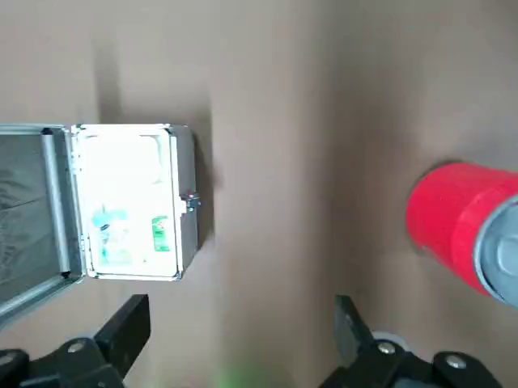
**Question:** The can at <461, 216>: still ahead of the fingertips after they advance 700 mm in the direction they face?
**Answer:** no

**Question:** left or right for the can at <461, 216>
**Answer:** right

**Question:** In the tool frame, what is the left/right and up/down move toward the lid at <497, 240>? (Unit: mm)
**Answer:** 304 mm to the right; 33 mm down

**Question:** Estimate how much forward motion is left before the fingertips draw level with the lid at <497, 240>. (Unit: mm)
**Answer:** about 241 mm

